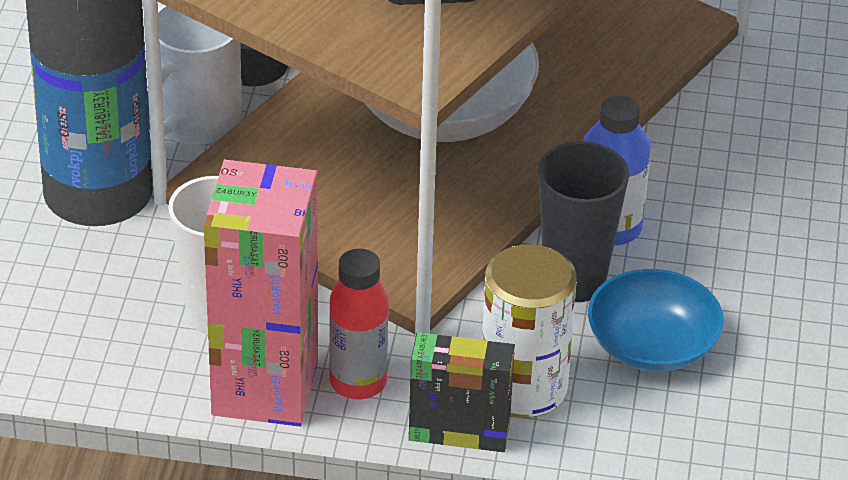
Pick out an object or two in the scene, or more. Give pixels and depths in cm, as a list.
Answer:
- mug (198, 79): 229.7 cm
- cup (582, 208): 213.8 cm

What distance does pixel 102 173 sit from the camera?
2232 millimetres

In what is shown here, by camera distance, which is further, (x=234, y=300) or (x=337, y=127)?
(x=337, y=127)

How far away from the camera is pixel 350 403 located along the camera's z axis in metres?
2.133

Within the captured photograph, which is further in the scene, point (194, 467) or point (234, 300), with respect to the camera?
point (194, 467)

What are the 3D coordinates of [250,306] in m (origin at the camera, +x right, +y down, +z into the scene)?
(-0.124, 0.047, 2.036)

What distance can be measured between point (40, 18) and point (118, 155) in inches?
5.54

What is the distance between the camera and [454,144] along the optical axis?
2330 millimetres

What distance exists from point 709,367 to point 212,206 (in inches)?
16.48

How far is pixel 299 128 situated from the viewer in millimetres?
2340

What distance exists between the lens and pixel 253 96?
94.11 inches

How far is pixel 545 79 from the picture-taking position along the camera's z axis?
2.394 meters

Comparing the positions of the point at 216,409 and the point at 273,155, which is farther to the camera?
the point at 273,155

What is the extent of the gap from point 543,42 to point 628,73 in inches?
3.17

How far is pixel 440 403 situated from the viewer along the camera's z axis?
207.4 cm

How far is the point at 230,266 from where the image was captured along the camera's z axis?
201.2cm

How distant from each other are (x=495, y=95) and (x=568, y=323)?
34.2cm

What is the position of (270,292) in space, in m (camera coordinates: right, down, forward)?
(-0.109, 0.037, 2.024)
